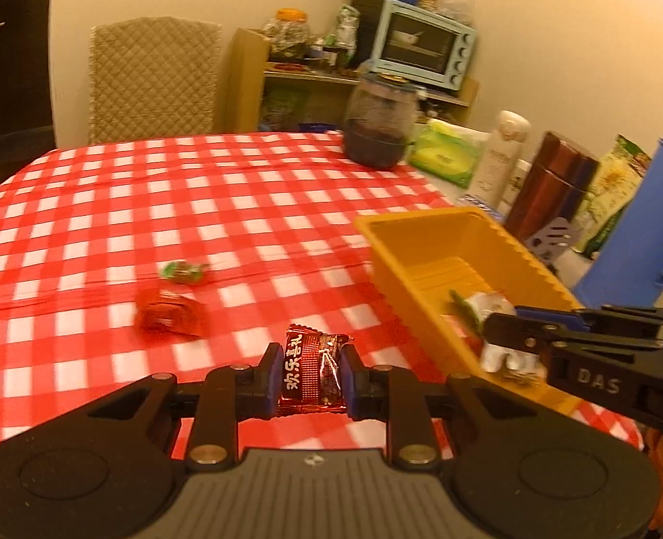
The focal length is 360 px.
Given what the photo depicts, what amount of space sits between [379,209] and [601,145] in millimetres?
894

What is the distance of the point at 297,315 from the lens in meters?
0.332

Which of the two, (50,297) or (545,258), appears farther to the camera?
(545,258)

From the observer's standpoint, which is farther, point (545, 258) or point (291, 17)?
point (291, 17)

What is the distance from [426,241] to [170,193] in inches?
13.20

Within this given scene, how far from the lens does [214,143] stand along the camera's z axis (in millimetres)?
578

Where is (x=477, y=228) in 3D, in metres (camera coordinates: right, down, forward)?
(0.196, -0.054, 0.449)

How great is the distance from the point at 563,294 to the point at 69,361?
1.658 feet

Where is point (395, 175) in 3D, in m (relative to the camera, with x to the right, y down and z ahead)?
(0.115, -0.168, 0.621)

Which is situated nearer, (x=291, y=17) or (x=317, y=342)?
(x=317, y=342)

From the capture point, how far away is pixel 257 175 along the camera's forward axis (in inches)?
20.06

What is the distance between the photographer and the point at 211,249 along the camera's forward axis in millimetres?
373

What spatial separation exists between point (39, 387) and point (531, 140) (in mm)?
1416

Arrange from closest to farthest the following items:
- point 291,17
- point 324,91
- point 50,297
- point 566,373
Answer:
point 566,373 < point 50,297 < point 291,17 < point 324,91

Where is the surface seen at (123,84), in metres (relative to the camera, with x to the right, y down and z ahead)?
(-0.639, -0.576, 0.864)

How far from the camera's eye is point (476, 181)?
59.8 centimetres

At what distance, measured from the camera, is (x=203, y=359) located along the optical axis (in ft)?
0.897

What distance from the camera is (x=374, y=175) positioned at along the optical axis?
0.600 meters

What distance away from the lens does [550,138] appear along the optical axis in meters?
0.462

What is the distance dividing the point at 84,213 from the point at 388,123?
49.0 cm

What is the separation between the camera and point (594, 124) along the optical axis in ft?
2.743

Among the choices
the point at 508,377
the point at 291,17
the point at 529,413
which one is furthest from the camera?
the point at 291,17

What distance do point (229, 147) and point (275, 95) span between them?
88.4 centimetres
